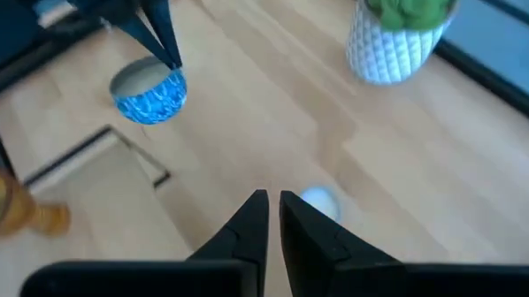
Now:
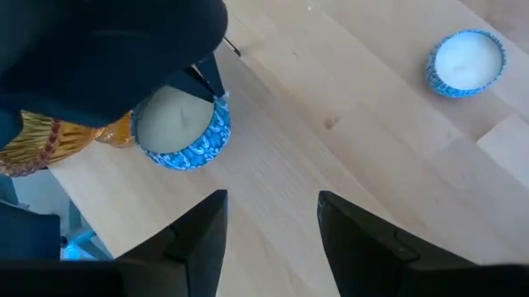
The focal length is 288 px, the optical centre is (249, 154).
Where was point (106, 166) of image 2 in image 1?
[28, 250]
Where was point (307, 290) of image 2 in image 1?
out of view
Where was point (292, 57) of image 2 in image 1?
[208, 185]
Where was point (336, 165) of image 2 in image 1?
hidden
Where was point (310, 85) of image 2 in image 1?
[217, 208]
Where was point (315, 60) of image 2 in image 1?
[224, 190]
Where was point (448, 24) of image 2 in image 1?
[313, 180]
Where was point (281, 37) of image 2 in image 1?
[203, 169]
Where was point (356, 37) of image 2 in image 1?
[254, 178]
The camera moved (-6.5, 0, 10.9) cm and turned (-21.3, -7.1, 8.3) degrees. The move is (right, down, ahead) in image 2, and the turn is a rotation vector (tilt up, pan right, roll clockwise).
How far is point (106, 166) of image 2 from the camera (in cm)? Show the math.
Match in image 1: (28, 250)
Lens distortion: small
With the camera's turn undone = (28, 250) rotated by (21.3, 7.1, -8.3) degrees = (98, 161)
Shift in x = 98 − 106 = -8 px, too small to triangulate
Estimated depth ≈ 24.9 cm
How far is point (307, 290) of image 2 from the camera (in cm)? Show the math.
Match in image 1: out of view, so can't triangulate
Estimated depth ≈ 20.5 cm
